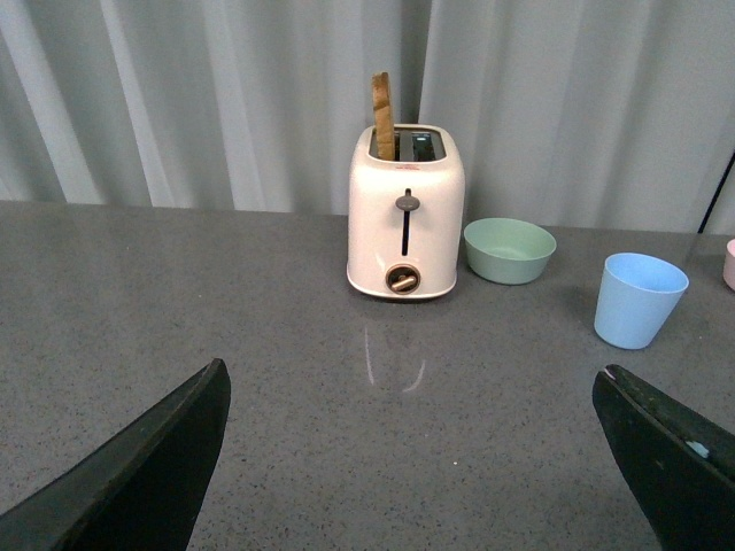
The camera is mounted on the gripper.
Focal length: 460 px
The camera is separated from point (184,425) by 0.080 m.
From the lens, point (507,194) is about 0.738 m away.
In camera coordinates, point (323,188) has a depth of 0.776 m.
Looking through the camera, point (548,403) is about 0.421 m away.
From the viewpoint of this photo, point (500,147) is 0.701 m away.
Seen from the camera, point (551,494) lies at a depth of 0.343 m.
The camera sees point (45,346) at a depth of 0.488 m.
From point (45,346) to point (507,194) it is 0.658 m.
